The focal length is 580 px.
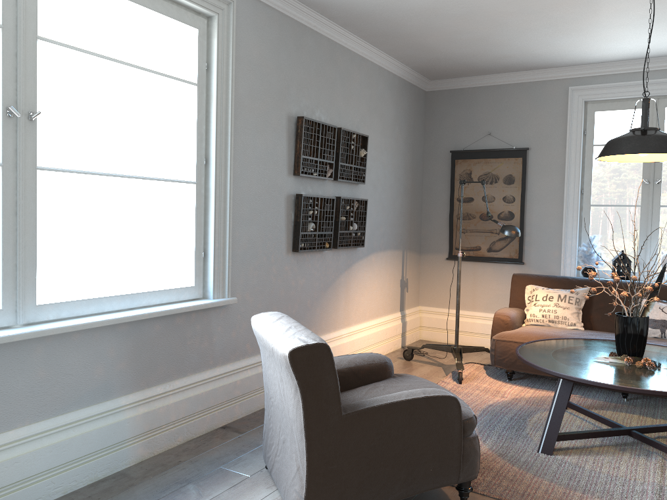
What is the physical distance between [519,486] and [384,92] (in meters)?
3.63

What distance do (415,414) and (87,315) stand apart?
161cm

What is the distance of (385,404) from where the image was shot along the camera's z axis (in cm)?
236

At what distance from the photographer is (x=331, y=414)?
228 cm

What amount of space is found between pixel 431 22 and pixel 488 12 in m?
0.43

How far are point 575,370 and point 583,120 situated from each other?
3.12 m

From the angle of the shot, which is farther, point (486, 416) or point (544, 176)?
point (544, 176)

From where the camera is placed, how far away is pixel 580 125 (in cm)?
543

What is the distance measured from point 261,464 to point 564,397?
5.52ft

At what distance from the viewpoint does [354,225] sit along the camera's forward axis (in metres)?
4.82

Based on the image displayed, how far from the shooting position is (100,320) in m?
2.72

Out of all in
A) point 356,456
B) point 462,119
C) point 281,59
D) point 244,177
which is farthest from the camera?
point 462,119

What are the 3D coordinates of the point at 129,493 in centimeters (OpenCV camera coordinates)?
(-92, 111, 265)

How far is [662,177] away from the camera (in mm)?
5161

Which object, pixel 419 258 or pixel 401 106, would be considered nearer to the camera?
pixel 401 106

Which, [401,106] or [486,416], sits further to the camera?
[401,106]

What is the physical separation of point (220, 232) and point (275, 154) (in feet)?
2.52

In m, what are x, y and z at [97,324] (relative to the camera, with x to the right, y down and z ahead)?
(-1.09, 0.34, 2.70)

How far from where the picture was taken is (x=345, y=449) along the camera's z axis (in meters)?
2.31

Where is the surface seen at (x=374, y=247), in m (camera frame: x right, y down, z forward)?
(0.37, -0.03, 5.31)

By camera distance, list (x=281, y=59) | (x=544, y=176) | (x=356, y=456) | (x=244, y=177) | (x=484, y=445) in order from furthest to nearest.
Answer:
(x=544, y=176) > (x=281, y=59) > (x=244, y=177) > (x=484, y=445) > (x=356, y=456)

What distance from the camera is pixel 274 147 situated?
155 inches

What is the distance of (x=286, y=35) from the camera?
398cm
